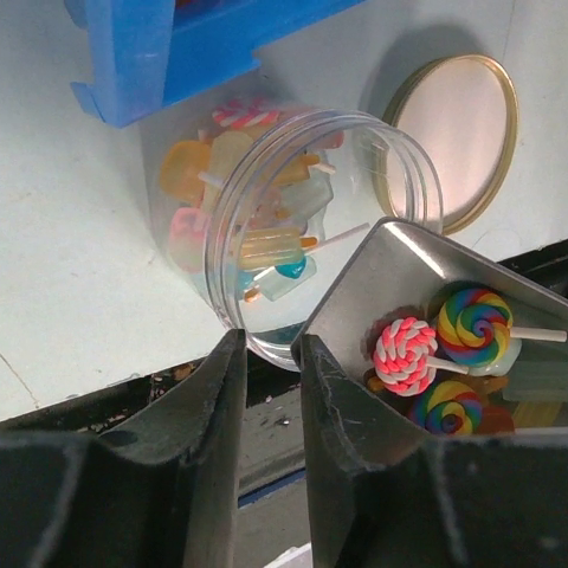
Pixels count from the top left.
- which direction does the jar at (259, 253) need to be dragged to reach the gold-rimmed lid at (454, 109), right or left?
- right
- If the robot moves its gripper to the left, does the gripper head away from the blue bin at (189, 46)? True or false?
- false
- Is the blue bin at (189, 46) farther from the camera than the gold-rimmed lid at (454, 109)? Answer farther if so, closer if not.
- closer
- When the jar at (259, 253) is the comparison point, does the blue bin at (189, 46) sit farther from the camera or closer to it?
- closer
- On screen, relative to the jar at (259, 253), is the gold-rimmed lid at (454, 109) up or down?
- up
